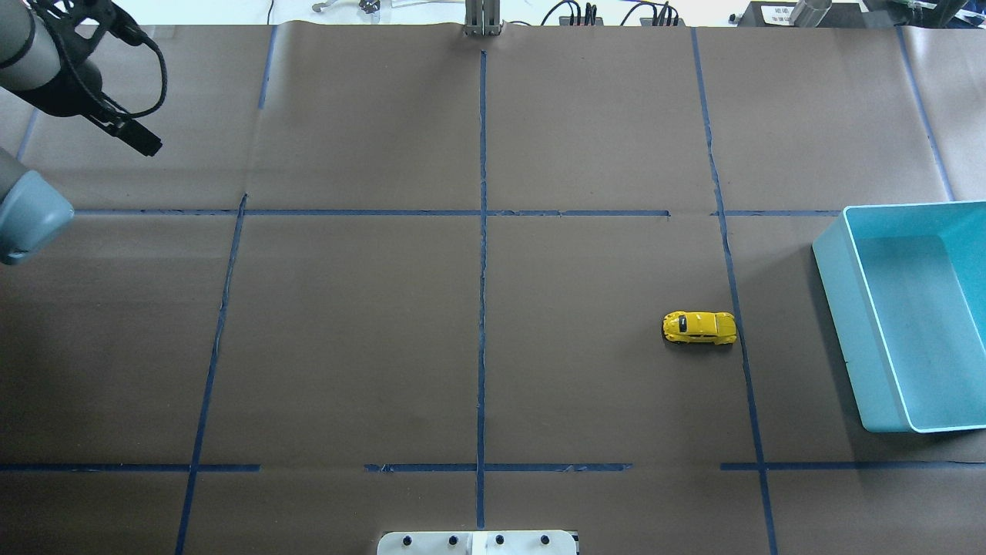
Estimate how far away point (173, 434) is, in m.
0.764
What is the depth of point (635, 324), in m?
0.831
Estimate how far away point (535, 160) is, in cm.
93.4
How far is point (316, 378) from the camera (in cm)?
79.7
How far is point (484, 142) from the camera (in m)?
0.944
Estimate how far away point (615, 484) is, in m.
0.751
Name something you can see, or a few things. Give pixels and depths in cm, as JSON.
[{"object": "silver metal cylinder", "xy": [805, 13], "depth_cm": 107.6}, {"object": "grey aluminium frame post", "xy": [482, 18], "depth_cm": 99.1}]
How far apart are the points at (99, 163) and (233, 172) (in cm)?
23.3
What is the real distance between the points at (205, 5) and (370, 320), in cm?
88.6
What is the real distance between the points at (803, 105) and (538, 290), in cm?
60.7
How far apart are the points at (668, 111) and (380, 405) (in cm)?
70.9
